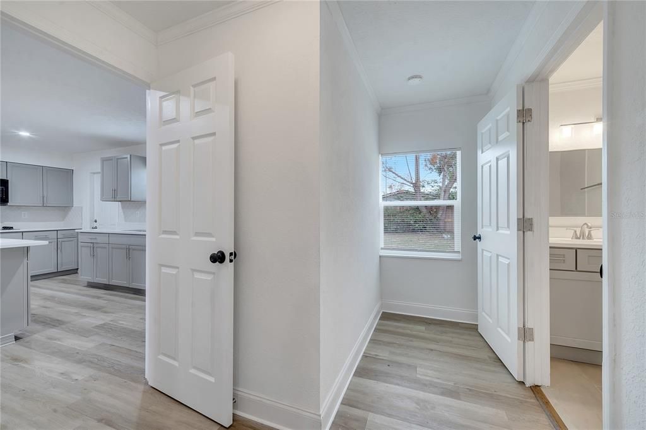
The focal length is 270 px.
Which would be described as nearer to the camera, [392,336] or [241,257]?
[241,257]

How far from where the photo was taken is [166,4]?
5.50 feet

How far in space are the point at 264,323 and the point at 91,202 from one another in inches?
254

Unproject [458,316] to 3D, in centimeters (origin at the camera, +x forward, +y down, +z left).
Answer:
(309, 115, -154)

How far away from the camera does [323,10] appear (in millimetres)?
1531

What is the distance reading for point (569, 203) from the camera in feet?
8.45

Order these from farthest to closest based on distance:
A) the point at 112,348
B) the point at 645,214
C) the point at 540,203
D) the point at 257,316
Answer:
the point at 112,348 → the point at 540,203 → the point at 257,316 → the point at 645,214

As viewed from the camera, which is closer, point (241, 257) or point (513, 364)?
point (241, 257)

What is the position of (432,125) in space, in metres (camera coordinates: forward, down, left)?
(3.20, -1.05, -1.28)

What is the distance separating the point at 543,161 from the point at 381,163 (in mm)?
1804

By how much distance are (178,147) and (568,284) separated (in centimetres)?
314

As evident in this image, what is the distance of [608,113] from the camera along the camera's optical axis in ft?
3.50

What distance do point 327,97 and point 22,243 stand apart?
318cm

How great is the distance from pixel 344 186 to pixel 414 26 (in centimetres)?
121

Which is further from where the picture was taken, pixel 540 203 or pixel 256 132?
pixel 540 203

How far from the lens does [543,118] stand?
1907 mm

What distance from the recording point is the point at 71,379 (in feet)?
6.55

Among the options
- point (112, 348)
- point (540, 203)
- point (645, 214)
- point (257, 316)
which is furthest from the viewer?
point (112, 348)

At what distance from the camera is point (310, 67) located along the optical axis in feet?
4.84

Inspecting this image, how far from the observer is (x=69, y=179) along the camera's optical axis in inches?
235

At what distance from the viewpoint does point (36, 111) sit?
11.6ft

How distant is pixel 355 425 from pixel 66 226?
7377 mm

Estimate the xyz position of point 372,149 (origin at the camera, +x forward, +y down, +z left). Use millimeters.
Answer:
(3049, -731, -554)
